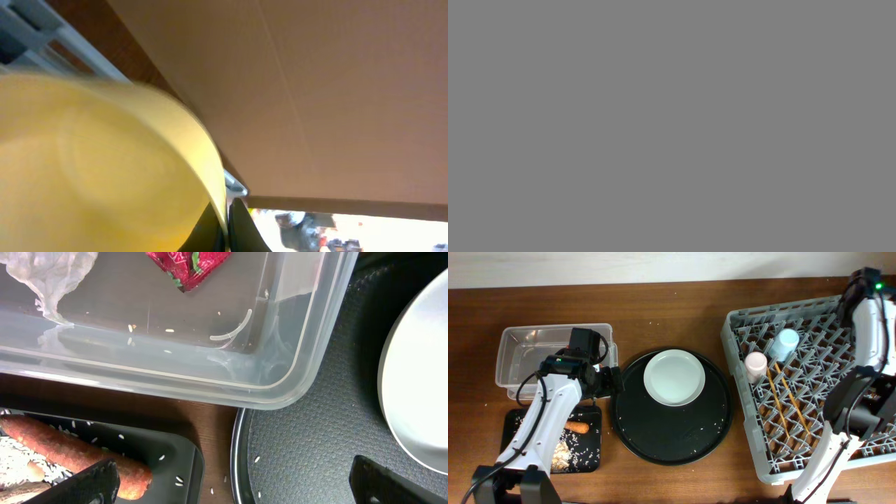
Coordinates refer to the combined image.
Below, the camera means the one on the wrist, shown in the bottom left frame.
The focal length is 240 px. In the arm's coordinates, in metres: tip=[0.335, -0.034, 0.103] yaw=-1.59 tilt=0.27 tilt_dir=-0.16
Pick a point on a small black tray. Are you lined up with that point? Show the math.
Small black tray: pixel (173, 466)
Where the gripper would land: (230, 401)
Offset right in the picture: about -0.049 m
Offset up in the picture: about -0.060 m
Picture right, in the arm's axes = (cos(yaw), sin(yaw)) = (cos(-1.59), sin(-1.59)) = (-0.019, -1.000)
Picture up, in the arm's axes = (-sin(yaw), cos(yaw)) = (1.000, -0.019)
Move = offset right * picture right + offset up * picture up = -0.049 * (-0.019, -1.000) + (-0.060) * (1.000, -0.019) = (-0.059, 0.050) m
Target = tip + move = (0.335, -0.034) + (-0.059, 0.050) = (0.276, 0.016) m
Distance to move = sqrt((-0.059)^2 + 0.050^2) = 0.077 m
Lined up (within 0.02 m)? 0.077 >= 0.02, so no
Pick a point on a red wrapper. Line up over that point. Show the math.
Red wrapper: pixel (188, 265)
Where the gripper would land: (230, 401)
Offset right in the picture: about -0.030 m
Offset up in the picture: about 0.101 m
Picture right, in the arm's axes = (cos(yaw), sin(yaw)) = (cos(-1.59), sin(-1.59)) = (-0.019, -1.000)
Picture up, in the arm's axes = (-sin(yaw), cos(yaw)) = (1.000, -0.019)
Move = offset right * picture right + offset up * picture up = -0.030 * (-0.019, -1.000) + 0.101 * (1.000, -0.019) = (0.102, 0.028) m
Target = tip + move = (0.335, -0.034) + (0.102, 0.028) = (0.437, -0.006) m
Distance to move = sqrt(0.102^2 + 0.028^2) = 0.106 m
Lined up already (within 0.02 m)? 0.106 >= 0.02, so no
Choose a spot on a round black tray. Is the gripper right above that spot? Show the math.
Round black tray: pixel (316, 451)
Where the gripper would land: (230, 401)
Offset right in the picture: about 0.081 m
Offset up in the picture: about -0.047 m
Picture right, in the arm's axes = (cos(yaw), sin(yaw)) = (cos(-1.59), sin(-1.59)) = (-0.019, -1.000)
Picture up, in the arm's axes = (-sin(yaw), cos(yaw)) = (1.000, -0.019)
Move = offset right * picture right + offset up * picture up = 0.081 * (-0.019, -1.000) + (-0.047) * (1.000, -0.019) = (-0.049, -0.080) m
Target = tip + move = (0.335, -0.034) + (-0.049, -0.080) = (0.286, -0.114) m
Distance to move = sqrt((-0.049)^2 + (-0.080)^2) = 0.094 m
Lined up (within 0.02 m)? 0.094 >= 0.02, so no
